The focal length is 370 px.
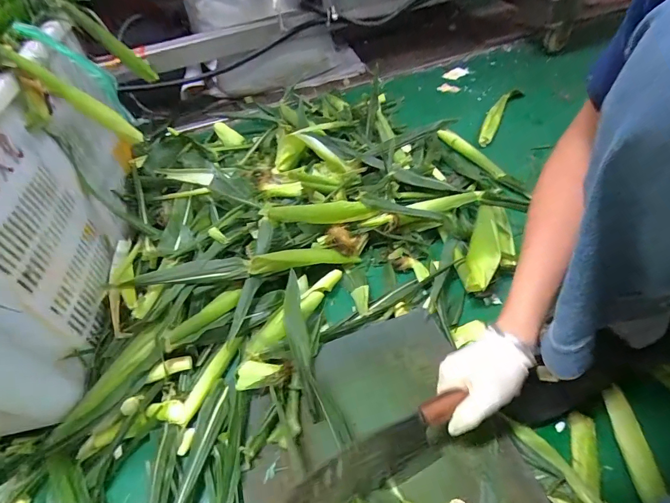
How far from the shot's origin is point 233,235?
640mm

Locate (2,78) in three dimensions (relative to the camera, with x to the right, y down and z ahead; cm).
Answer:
(-38.8, -20.2, 43.3)

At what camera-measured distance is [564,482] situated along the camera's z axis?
15.94 inches

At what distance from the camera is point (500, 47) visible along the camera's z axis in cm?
110.9

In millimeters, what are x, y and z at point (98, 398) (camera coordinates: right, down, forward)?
(-317, 197, 497)

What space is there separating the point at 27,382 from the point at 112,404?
0.10m

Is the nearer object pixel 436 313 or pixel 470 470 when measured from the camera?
pixel 470 470

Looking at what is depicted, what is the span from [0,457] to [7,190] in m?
0.37

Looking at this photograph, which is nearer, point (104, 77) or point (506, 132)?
point (104, 77)

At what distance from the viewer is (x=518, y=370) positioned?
1.210 feet

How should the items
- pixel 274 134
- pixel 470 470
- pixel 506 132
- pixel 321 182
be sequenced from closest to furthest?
pixel 470 470, pixel 321 182, pixel 274 134, pixel 506 132

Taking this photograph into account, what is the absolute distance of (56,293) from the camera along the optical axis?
1.637 feet

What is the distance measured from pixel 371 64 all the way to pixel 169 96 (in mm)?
611

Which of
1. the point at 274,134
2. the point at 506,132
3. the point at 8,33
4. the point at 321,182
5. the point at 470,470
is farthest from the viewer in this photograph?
the point at 506,132

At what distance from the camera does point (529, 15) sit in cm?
111.8

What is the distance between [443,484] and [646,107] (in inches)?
16.06

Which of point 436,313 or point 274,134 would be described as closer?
point 436,313

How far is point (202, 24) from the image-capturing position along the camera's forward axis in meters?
0.95

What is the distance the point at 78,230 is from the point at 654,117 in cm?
67.3

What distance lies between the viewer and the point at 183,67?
88.4 cm

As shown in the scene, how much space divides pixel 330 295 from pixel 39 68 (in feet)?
1.66

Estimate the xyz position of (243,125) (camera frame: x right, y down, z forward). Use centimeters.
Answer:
(-24.2, -33.1, 97.9)

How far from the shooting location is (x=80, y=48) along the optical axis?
618 mm
